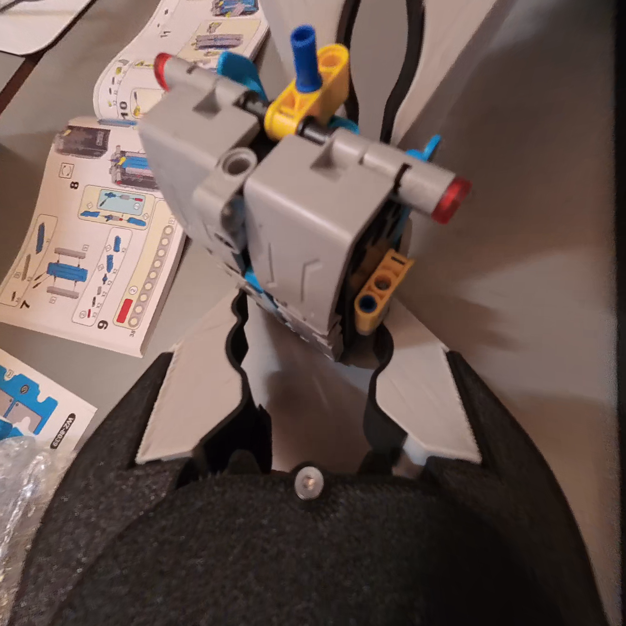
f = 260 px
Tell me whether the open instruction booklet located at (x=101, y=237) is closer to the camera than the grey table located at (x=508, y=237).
No
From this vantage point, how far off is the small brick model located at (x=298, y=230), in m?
Roughly 0.050 meters
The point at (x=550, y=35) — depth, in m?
Roughly 0.194 meters
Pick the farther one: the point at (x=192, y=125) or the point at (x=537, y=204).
The point at (x=537, y=204)
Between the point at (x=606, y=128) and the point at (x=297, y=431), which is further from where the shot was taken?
The point at (x=606, y=128)
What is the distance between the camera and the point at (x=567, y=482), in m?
Roughly 0.120 meters
